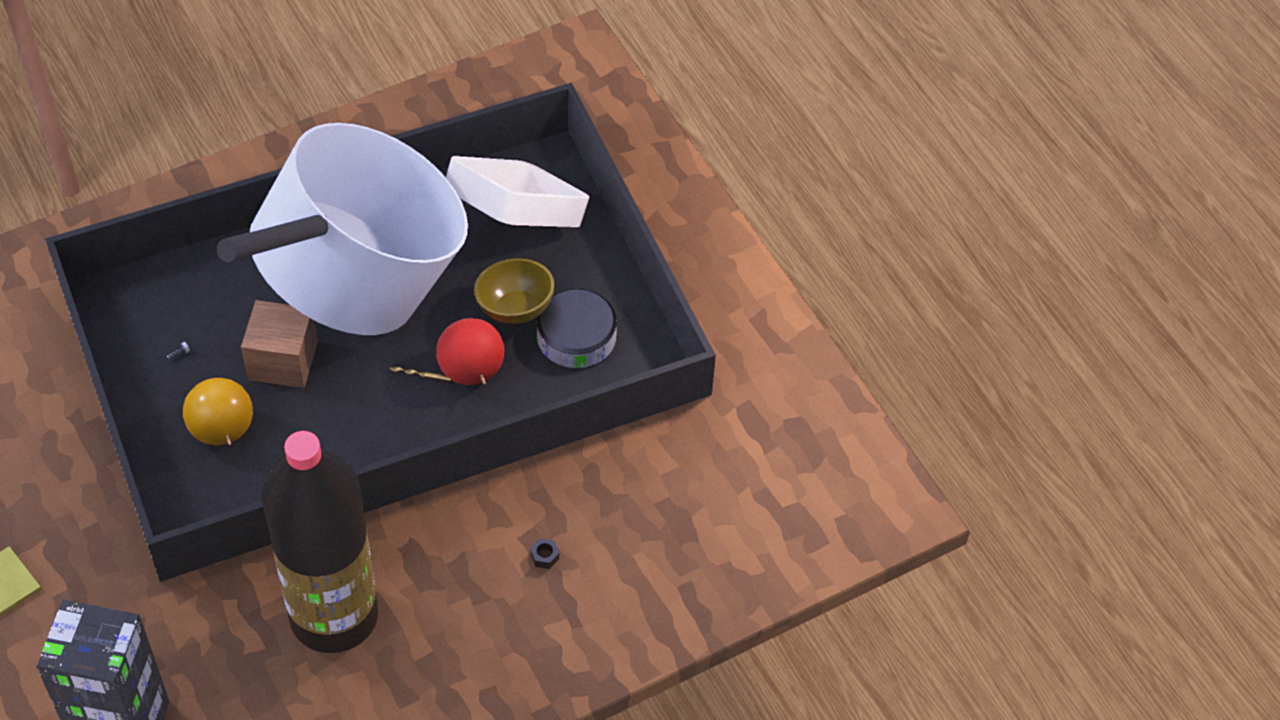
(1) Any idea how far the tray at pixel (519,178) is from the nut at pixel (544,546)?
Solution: My estimate is 0.46 meters.
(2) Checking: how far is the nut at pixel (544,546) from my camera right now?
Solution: About 2.19 meters.
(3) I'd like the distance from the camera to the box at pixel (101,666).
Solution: 1.91 meters, roughly.
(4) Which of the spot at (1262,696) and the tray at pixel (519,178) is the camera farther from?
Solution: I'd go with the spot at (1262,696).
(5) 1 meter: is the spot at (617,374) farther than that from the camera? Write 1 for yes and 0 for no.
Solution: 1
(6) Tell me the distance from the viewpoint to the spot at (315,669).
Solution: It's roughly 2.11 meters from the lens.
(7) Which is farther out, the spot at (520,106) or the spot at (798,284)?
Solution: The spot at (798,284) is more distant.
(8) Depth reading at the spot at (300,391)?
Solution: It's roughly 2.29 meters from the lens.
